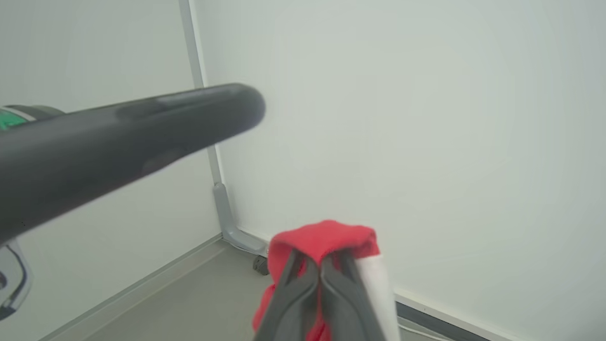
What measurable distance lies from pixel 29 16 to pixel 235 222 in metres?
0.684

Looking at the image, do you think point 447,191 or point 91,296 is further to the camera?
point 91,296

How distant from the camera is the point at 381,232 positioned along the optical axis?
702 millimetres

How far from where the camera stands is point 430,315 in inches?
26.70

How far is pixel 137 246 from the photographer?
794 millimetres

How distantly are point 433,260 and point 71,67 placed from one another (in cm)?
82.4

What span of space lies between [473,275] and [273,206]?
53.2cm

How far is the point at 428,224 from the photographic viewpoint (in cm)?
62.7

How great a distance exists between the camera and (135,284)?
31.78 inches

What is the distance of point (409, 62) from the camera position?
55.5 centimetres

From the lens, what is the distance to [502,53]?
46.8 cm

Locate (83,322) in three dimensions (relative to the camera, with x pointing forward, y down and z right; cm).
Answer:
(71.2, 35.7, -52.0)

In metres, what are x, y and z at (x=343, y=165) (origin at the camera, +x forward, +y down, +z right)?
(0.708, -0.010, 0.090)

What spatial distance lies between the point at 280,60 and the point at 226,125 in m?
0.639

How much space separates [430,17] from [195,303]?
0.833 m

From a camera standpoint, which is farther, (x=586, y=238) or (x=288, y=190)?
(x=288, y=190)

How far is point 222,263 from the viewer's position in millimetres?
978

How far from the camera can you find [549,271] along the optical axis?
512 mm

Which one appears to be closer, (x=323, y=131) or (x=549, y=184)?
(x=549, y=184)

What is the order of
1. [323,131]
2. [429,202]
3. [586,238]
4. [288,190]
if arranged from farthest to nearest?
1. [288,190]
2. [323,131]
3. [429,202]
4. [586,238]

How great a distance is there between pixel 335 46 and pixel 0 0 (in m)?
0.568

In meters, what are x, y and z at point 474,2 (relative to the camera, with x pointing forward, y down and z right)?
(0.472, -0.245, 0.251)

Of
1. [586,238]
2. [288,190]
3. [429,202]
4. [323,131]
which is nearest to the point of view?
[586,238]
